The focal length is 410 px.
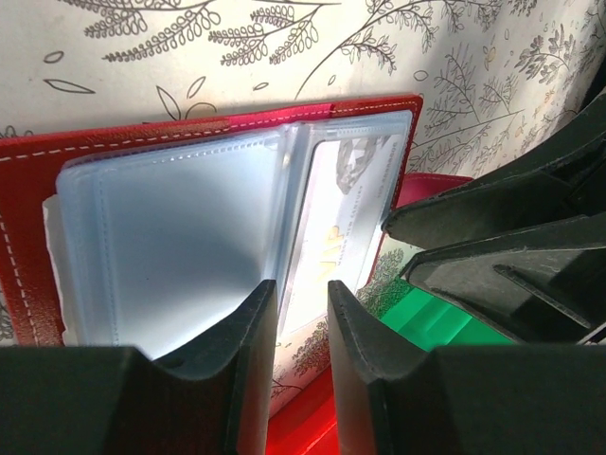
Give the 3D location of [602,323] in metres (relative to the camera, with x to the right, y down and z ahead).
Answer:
(0.121, 0.039, 0.160)

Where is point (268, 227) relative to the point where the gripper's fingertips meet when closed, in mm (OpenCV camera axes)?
(-13, -20, 5)

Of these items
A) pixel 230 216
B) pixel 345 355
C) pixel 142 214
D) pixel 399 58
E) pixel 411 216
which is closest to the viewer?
pixel 345 355

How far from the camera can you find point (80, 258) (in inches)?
4.00

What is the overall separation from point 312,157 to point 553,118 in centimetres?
29.2

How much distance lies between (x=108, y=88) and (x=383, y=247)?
6.65 inches

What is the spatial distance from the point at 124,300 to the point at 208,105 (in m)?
0.060

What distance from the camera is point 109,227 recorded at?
4.11 inches

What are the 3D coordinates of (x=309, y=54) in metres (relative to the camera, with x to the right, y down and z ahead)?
(0.002, -0.053, 0.125)

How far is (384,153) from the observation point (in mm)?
176

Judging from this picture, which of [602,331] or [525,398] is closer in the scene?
[525,398]

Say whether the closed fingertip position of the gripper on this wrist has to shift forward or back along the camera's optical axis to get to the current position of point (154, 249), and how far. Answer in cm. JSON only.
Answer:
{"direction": "back", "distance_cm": 3.0}

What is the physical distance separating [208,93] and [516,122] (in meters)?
0.252

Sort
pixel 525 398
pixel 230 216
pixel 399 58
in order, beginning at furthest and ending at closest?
pixel 399 58 > pixel 230 216 > pixel 525 398

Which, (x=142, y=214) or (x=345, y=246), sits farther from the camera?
(x=345, y=246)

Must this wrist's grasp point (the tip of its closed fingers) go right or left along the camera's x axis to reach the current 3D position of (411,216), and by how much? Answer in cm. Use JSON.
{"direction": "right", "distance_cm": 5.0}

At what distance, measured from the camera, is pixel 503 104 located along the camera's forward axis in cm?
25.1

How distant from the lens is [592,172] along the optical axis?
18.6 centimetres

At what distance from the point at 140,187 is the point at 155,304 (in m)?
0.041

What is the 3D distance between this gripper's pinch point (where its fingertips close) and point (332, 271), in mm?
52

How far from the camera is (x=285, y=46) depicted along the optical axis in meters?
0.118

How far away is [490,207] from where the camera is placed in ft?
0.616

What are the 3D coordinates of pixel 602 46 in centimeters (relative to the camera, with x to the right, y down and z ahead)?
(25.6, -15.4, 34.1)

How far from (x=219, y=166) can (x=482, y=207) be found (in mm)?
127

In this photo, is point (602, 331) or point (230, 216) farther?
point (602, 331)

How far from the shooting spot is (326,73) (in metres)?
0.134

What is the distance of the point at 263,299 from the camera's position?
4.70 inches
